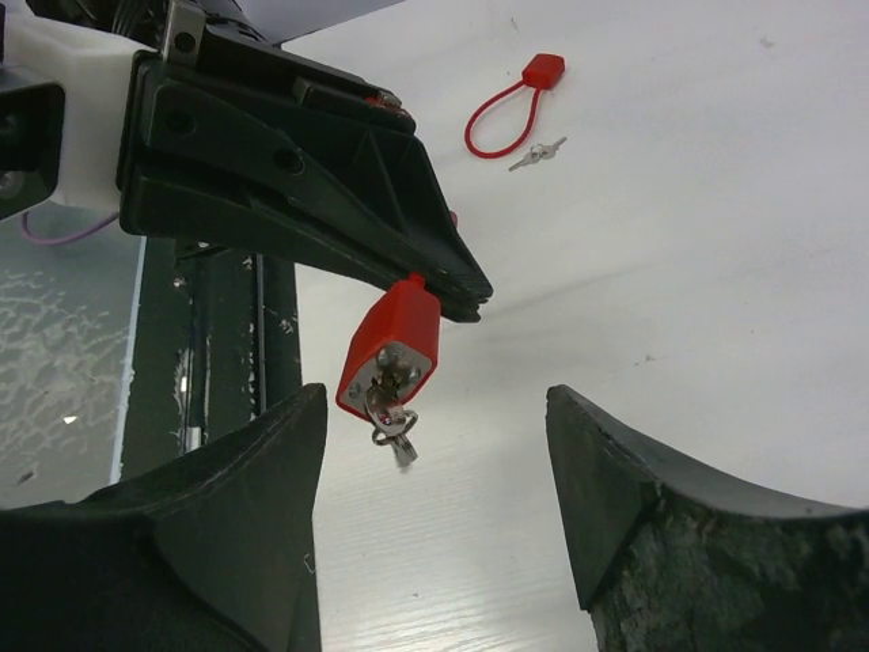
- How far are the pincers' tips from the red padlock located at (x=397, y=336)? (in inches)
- About 0.8 in from the red padlock located at (x=397, y=336).
